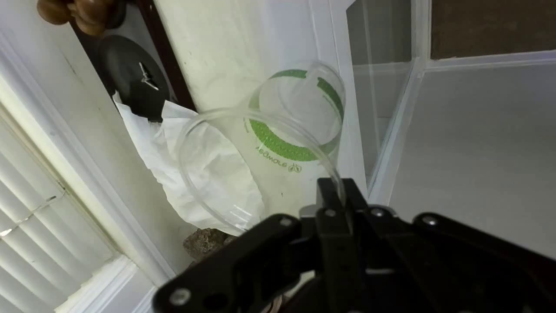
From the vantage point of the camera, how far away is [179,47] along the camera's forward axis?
11.70 inches

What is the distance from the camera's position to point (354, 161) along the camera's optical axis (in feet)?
1.651

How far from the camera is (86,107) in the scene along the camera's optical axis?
0.402m

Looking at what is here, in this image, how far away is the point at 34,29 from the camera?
1.137 ft

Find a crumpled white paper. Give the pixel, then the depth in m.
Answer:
(173, 174), 0.371 m

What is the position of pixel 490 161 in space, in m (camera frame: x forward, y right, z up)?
(0.873, 0.576, -0.007)

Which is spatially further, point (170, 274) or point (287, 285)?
point (170, 274)

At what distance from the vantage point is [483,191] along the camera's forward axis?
31.22 inches

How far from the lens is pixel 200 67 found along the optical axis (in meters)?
0.301

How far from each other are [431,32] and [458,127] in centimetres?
52.8

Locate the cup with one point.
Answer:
[284, 145]

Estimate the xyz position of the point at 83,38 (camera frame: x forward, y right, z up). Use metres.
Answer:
(0.324, -0.200, 0.123)

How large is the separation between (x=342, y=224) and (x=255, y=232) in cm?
3.3

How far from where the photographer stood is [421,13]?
124.1 cm

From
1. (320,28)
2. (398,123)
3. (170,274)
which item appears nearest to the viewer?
(320,28)

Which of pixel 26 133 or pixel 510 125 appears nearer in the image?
pixel 26 133

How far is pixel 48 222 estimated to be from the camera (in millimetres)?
401

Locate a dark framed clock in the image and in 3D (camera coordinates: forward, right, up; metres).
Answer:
(135,82), at (0.341, -0.155, 0.081)

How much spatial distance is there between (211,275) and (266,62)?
0.691 ft

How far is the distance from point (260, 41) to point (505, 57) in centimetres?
138.3
